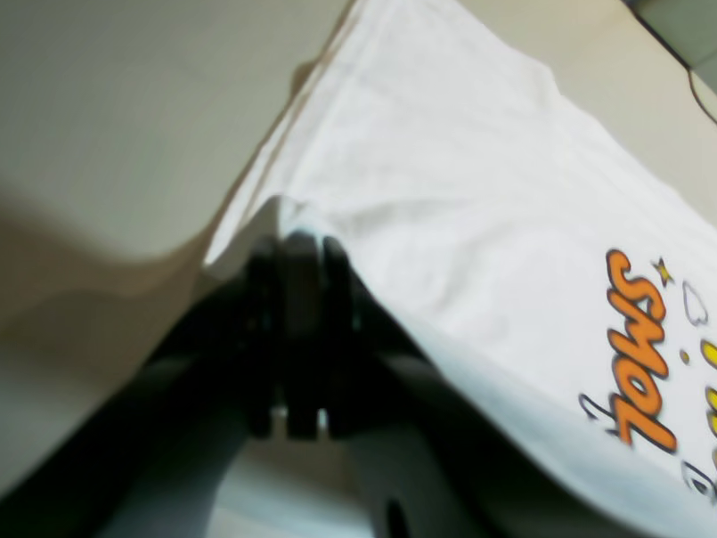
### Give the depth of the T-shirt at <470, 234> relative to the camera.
~27cm

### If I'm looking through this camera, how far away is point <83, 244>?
~16cm

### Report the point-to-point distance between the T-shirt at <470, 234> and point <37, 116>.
~21cm

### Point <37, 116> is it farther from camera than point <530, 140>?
nope

